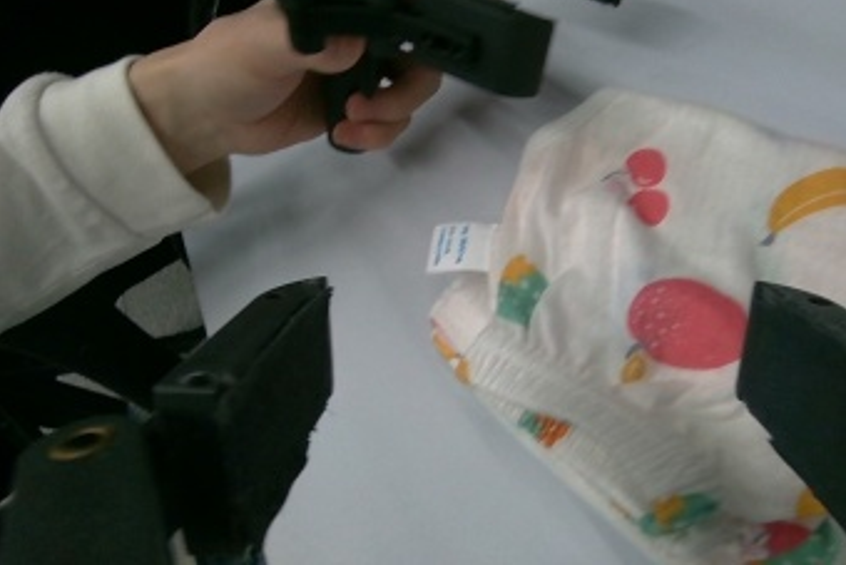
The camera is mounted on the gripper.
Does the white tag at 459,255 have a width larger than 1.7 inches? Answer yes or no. no
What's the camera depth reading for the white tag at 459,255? about 8 inches
